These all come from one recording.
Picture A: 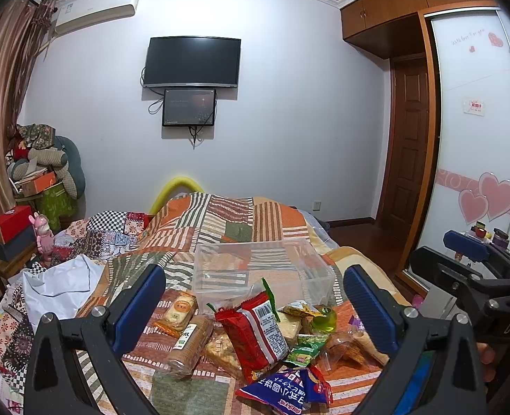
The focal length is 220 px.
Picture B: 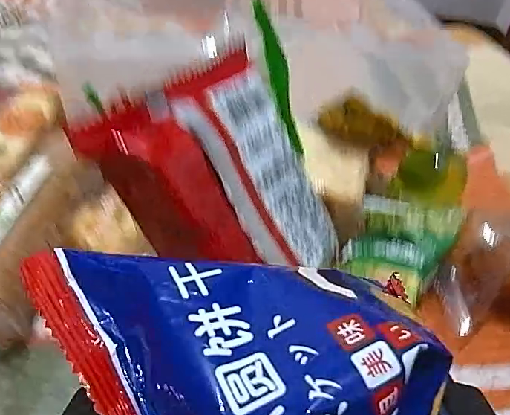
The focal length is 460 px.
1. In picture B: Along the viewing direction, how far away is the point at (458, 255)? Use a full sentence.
Looking through the camera, the point at (458, 255) is about 19.9 centimetres away.
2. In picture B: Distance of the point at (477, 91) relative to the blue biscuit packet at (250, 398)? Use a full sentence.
Going straight from the blue biscuit packet at (250, 398) to the point at (477, 91) covers 37.9 centimetres.
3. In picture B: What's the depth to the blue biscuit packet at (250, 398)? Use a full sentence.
The distance between the lens and the blue biscuit packet at (250, 398) is 6.6 centimetres.
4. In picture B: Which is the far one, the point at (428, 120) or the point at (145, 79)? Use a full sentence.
From the camera's viewpoint, the farther of the point at (428, 120) and the point at (145, 79) is the point at (428, 120).
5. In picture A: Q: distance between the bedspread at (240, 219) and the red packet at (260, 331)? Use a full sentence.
Measured point to point, the bedspread at (240, 219) and the red packet at (260, 331) are 64.4 centimetres apart.
